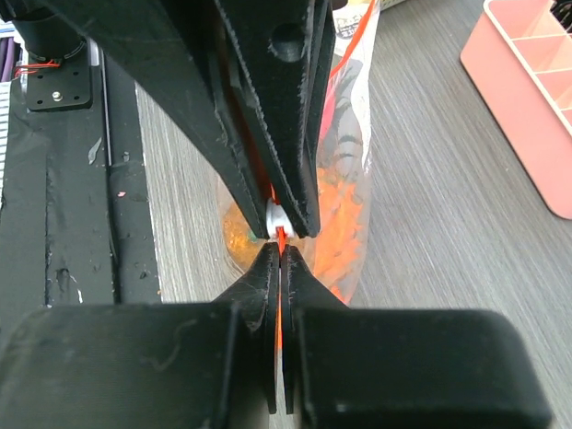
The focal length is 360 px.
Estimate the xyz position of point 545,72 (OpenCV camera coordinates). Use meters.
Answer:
(0.322, -0.176, 0.439)

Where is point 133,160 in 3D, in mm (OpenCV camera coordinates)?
(-178, -63, 419)

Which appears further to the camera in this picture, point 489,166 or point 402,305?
point 489,166

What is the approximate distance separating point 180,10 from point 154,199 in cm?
34.1

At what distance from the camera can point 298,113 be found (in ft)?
0.31

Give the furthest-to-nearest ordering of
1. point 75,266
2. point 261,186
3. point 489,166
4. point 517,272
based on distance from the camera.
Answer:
point 489,166 → point 517,272 → point 75,266 → point 261,186

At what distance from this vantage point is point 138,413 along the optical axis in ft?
0.10

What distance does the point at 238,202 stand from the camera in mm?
123

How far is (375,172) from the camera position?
0.43 meters

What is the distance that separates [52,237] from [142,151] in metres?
0.13

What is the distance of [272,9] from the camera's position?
0.227 feet

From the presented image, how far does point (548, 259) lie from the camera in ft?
1.33

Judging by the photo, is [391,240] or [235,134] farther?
[391,240]

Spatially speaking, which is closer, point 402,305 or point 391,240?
point 402,305

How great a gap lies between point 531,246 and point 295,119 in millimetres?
427

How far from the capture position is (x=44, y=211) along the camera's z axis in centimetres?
36.9

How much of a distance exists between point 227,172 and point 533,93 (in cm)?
44.9

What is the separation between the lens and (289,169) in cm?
11.1

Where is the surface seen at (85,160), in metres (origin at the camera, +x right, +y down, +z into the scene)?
(-0.224, -0.060, 0.400)

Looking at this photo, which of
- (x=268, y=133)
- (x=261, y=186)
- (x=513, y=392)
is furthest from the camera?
(x=261, y=186)

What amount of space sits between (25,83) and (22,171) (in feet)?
0.41

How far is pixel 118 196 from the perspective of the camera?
0.40 m

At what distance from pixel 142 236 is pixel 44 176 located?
0.410ft
